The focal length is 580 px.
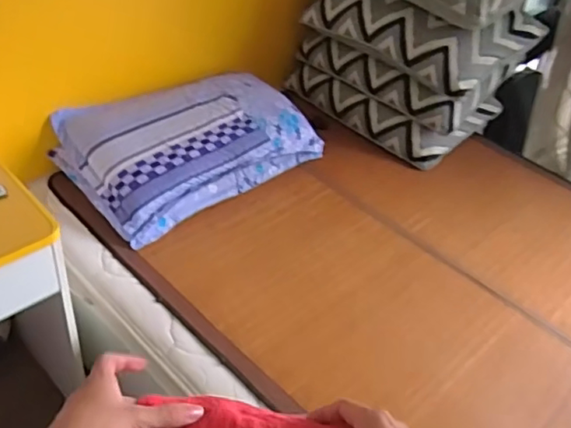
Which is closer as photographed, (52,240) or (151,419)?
(151,419)

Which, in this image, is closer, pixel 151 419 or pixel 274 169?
pixel 151 419

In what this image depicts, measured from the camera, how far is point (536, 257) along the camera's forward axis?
166.2cm

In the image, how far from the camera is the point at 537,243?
5.582 ft

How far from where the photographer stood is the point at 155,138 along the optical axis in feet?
5.243

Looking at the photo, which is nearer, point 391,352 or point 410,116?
point 391,352

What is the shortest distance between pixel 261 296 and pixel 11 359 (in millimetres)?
769

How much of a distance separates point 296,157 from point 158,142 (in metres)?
0.465

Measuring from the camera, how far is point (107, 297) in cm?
140.8

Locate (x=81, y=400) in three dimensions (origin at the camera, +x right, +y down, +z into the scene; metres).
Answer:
(-0.151, 0.138, 0.430)

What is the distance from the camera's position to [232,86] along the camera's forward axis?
1.815 meters

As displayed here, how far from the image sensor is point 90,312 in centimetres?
137.7

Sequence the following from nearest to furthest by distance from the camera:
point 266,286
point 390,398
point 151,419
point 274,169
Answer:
point 151,419 < point 390,398 < point 266,286 < point 274,169

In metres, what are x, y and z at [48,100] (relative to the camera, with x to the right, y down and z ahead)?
(-0.655, -0.313, 1.607)

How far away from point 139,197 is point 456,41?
3.411ft

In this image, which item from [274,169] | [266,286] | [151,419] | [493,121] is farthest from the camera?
[493,121]

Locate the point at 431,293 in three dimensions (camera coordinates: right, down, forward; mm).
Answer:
(382, 209, 1522)

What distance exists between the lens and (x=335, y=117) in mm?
2118

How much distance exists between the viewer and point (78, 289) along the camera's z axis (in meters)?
1.425

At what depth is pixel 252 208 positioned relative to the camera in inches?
66.29

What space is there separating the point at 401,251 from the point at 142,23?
3.308 ft

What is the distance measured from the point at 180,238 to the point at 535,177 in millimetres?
1224

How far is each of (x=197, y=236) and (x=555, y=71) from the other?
5.222 ft
